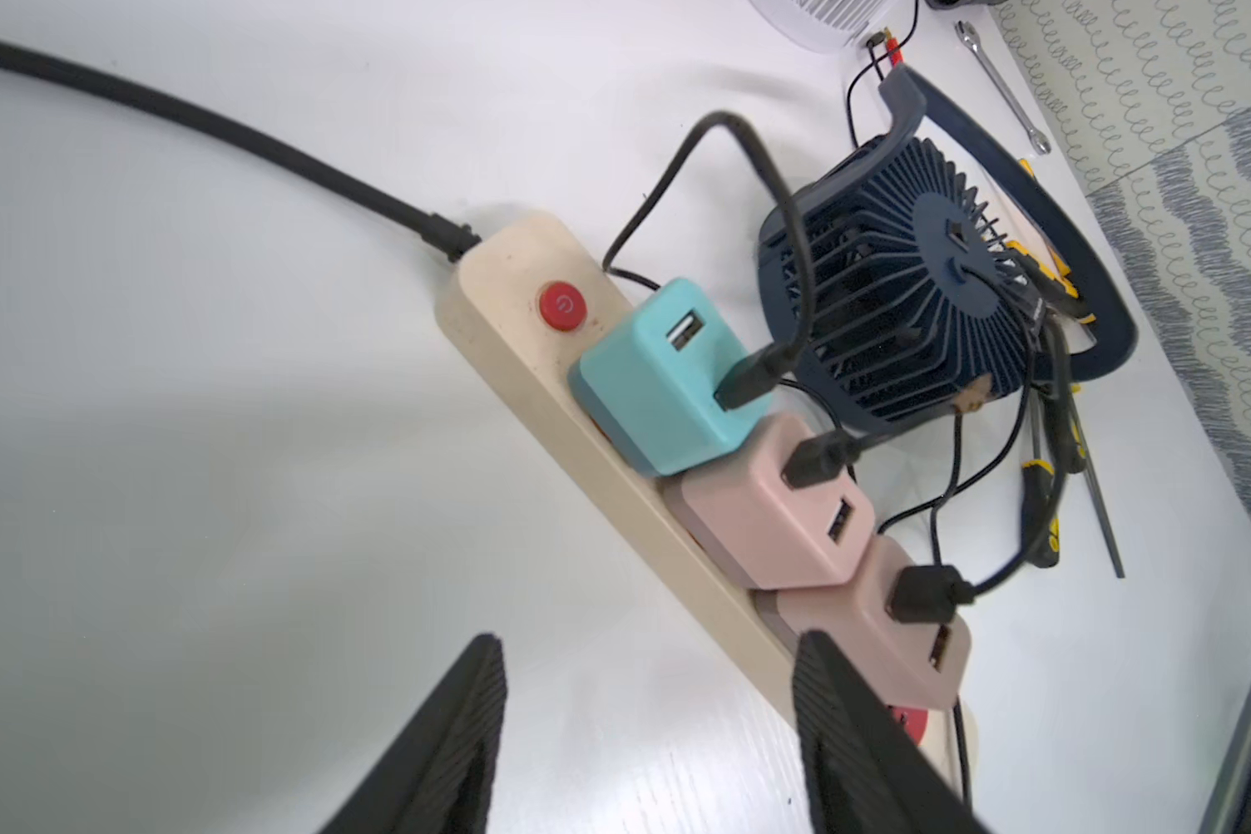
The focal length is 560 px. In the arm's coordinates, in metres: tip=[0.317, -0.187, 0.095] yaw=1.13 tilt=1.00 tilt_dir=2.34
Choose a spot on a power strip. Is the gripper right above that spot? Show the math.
Power strip: pixel (503, 298)
Spot straight below the gripper: (507, 650)
Error right in the image ≈ -0.019 m
Error up in the image ≈ 0.092 m
Image right, in the arm's axes = (cos(yaw), sin(yaw)) = (cos(1.13), sin(1.13)) = (0.427, 0.904)
Image up, in the arm's axes = (-sin(yaw), cos(yaw)) = (-0.904, 0.427)
Move = error right * image right + error up * image up = -0.019 * (0.427, 0.904) + 0.092 * (-0.904, 0.427) = (-0.091, 0.022) m
Target = tip + move = (0.317, -0.187) + (-0.091, 0.022) = (0.226, -0.165) m
Length of the move = sqrt((-0.091)^2 + 0.022^2) = 0.094 m
Lined up (within 0.02 m)? 0.094 >= 0.02, so no
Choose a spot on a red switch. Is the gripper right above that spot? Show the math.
Red switch: pixel (564, 308)
Spot straight below the gripper: (507, 650)
Error right in the image ≈ 0.000 m
Error up in the image ≈ 0.092 m
Image right, in the arm's axes = (cos(yaw), sin(yaw)) = (cos(1.13), sin(1.13)) = (0.427, 0.904)
Image up, in the arm's axes = (-sin(yaw), cos(yaw)) = (-0.904, 0.427)
Move = error right * image right + error up * image up = 0.000 * (0.427, 0.904) + 0.092 * (-0.904, 0.427) = (-0.083, 0.039) m
Target = tip + move = (0.317, -0.187) + (-0.083, 0.039) = (0.234, -0.148) m
Length of the move = sqrt((-0.083)^2 + 0.039^2) = 0.092 m
Lined up (within 0.02 m)? 0.092 >= 0.02, so no
